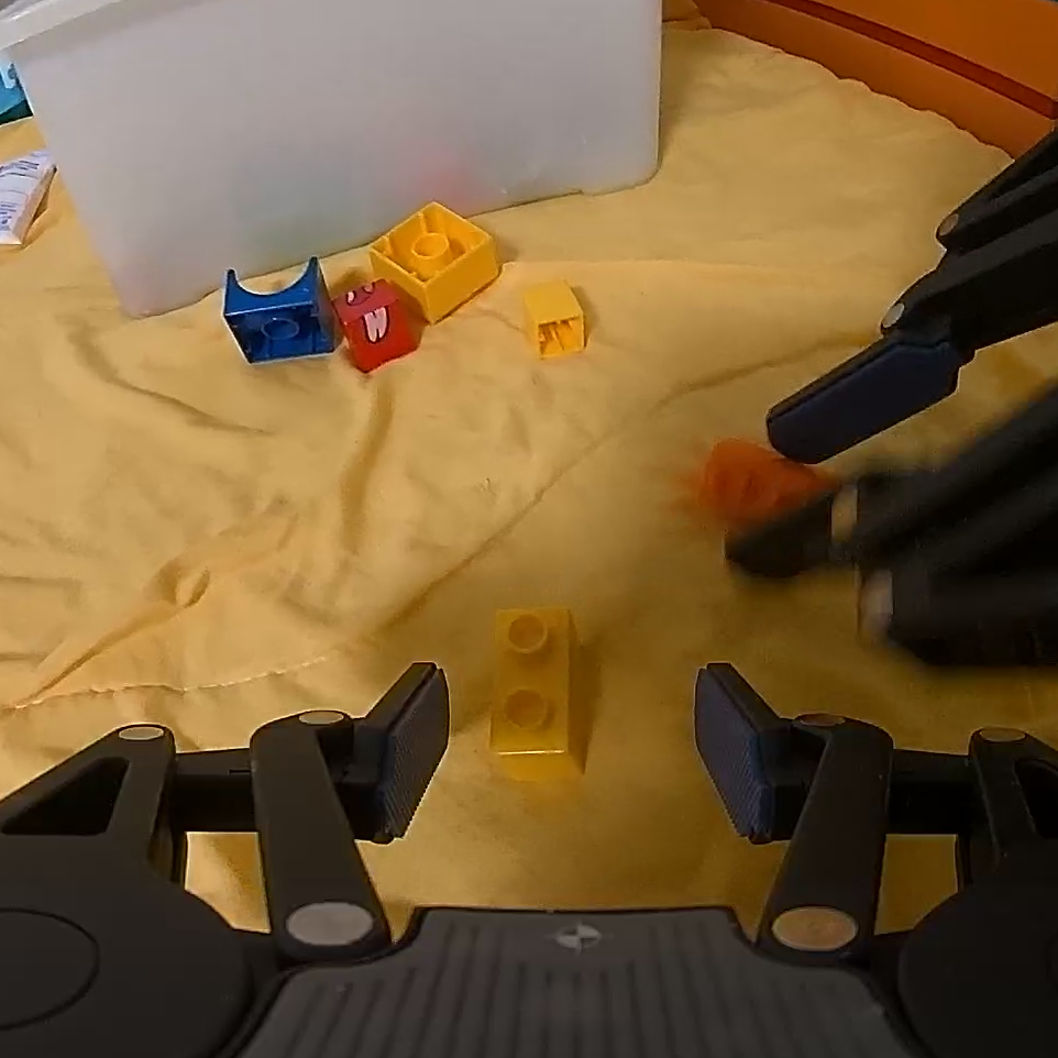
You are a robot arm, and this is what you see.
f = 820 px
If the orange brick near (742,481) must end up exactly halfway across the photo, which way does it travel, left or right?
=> left
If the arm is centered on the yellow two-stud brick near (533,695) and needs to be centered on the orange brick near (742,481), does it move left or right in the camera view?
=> right
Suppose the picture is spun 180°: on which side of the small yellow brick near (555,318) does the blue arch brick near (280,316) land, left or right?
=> right
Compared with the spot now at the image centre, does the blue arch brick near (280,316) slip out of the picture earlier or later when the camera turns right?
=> earlier
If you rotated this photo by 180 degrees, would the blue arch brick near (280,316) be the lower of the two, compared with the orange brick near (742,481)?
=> yes
